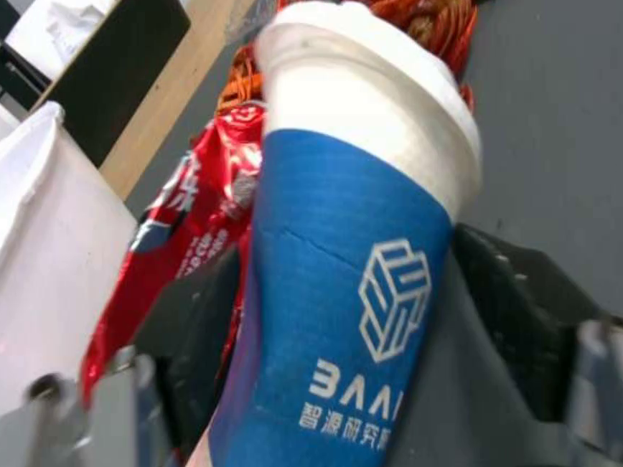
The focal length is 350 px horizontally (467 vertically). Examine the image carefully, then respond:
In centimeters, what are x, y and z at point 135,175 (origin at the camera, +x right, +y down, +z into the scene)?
(-18.1, -4.5, 35.9)

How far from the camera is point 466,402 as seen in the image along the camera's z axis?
11.6 centimetres

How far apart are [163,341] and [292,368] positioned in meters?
0.04

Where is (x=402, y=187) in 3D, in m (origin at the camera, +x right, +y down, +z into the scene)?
(0.026, -0.010, 0.099)

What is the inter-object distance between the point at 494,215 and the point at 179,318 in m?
0.12

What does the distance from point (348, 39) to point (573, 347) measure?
0.270ft

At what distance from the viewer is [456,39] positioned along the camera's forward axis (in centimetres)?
17.3

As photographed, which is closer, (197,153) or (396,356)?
(396,356)

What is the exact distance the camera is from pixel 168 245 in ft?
0.51

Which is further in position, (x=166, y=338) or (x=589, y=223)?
(x=589, y=223)

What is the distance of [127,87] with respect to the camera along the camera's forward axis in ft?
1.47

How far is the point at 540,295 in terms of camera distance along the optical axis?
0.09 m

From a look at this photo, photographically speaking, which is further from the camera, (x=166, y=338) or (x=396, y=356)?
(x=396, y=356)

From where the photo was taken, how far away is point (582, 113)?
0.14m

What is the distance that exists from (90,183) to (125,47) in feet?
0.98

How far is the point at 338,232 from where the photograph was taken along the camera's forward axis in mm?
100

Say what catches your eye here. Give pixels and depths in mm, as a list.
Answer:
- white bowl [38, 252]: 162 mm
- red wrapper [180, 232]: 159 mm

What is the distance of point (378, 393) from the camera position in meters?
0.11
